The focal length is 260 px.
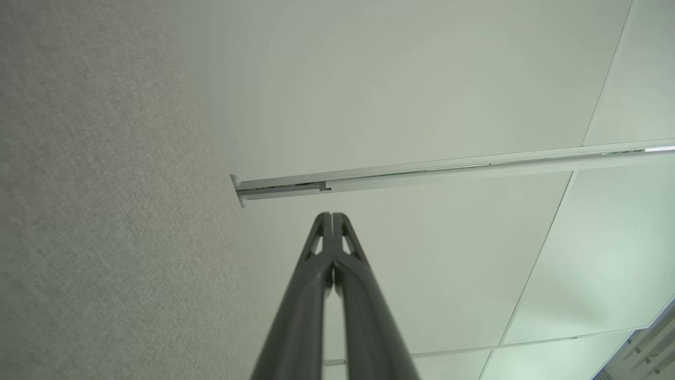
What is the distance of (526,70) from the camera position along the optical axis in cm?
58.9

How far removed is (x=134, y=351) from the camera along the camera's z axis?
0.172m

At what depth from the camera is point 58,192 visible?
0.137 m

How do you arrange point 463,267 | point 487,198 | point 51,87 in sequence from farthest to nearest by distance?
point 463,267, point 487,198, point 51,87

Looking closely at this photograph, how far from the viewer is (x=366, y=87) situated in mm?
630

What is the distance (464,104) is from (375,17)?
289 millimetres

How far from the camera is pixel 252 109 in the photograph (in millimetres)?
651

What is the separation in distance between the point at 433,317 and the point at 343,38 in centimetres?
106.0

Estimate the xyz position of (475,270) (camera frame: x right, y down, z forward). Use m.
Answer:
(0.490, 0.310, 0.910)

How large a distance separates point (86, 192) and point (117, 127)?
0.054 meters

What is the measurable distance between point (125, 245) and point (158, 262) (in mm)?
37

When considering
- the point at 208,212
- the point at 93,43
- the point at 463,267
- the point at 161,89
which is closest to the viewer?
the point at 93,43

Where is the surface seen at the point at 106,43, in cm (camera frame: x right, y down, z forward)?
(-16.6, -10.1, 18.1)

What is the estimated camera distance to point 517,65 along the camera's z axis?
0.583m

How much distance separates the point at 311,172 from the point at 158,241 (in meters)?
0.543

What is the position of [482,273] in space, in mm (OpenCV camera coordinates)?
(519, 323, 920)

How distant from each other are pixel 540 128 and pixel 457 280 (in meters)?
0.574

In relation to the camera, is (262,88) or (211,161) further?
(262,88)

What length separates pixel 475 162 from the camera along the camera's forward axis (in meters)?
0.646

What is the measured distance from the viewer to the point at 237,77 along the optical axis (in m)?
0.613

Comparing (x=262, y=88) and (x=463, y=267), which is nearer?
(x=262, y=88)

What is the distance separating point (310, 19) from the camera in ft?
1.823

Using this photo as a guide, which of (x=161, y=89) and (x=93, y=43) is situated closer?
(x=93, y=43)
